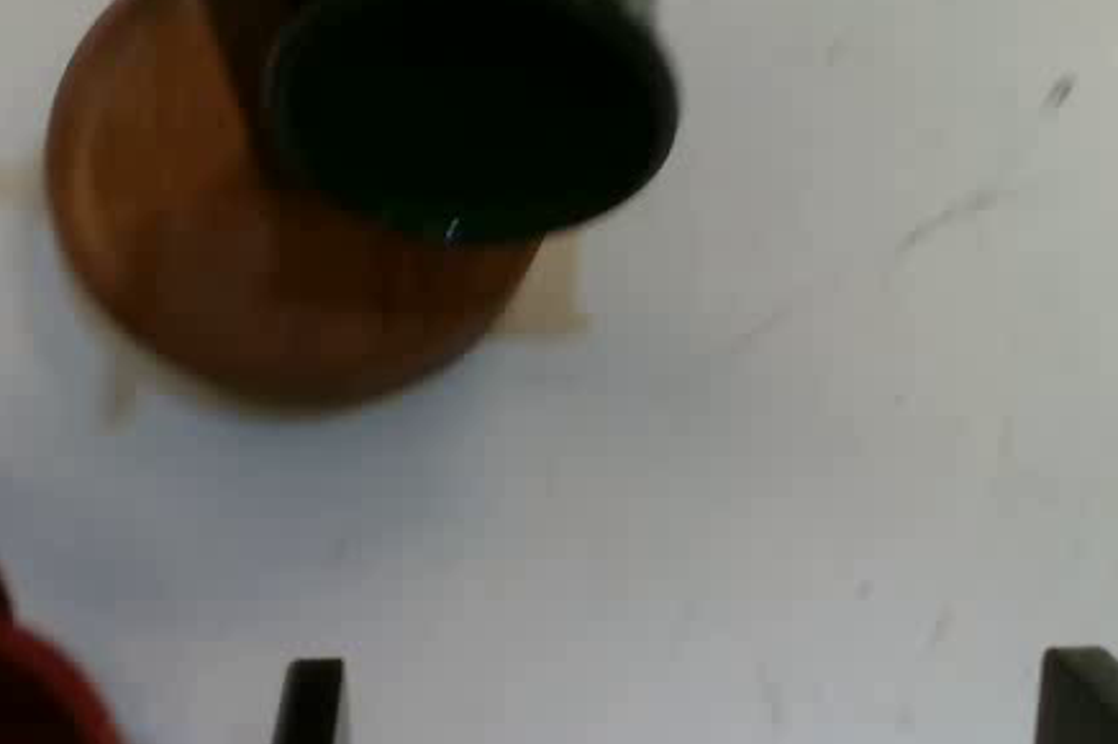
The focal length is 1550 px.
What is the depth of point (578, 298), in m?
0.436
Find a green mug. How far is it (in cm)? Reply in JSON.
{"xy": [473, 83], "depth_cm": 36.9}
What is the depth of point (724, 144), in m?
0.447
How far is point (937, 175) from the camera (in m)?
0.436
